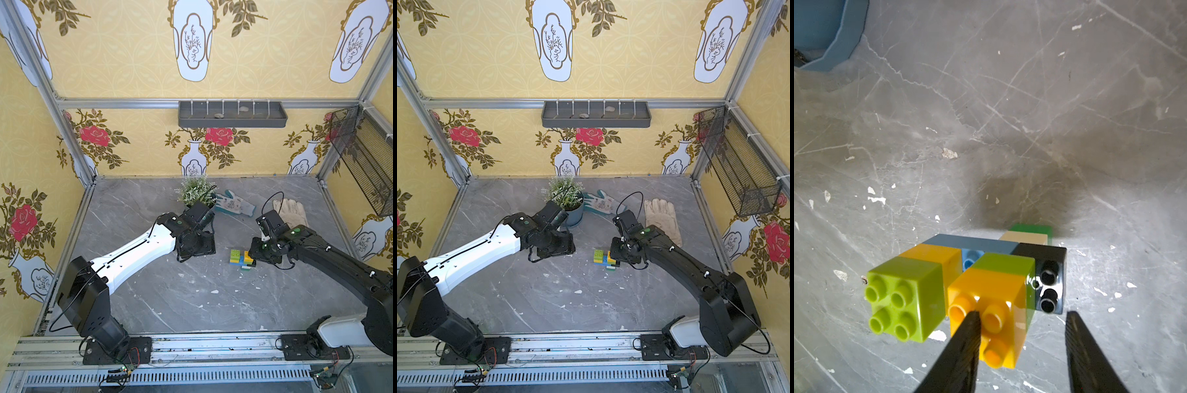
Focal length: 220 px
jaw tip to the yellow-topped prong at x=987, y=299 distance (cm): 1.9
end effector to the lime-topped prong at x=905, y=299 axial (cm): 0.8
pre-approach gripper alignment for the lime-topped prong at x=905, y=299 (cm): left: 5.4 and up: 0.3
